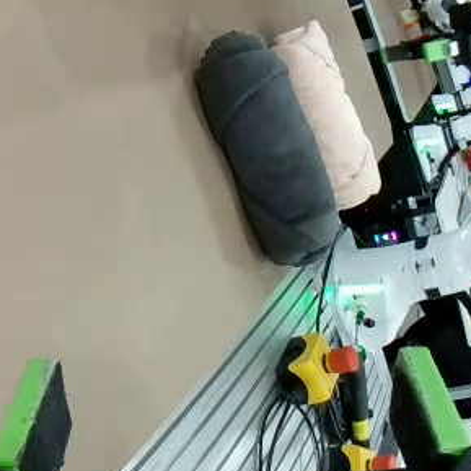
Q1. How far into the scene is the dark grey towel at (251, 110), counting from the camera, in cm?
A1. roughly 48.2cm

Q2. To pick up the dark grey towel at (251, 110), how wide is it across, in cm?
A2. roughly 7.5cm

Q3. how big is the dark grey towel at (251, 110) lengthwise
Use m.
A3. roughly 0.214m

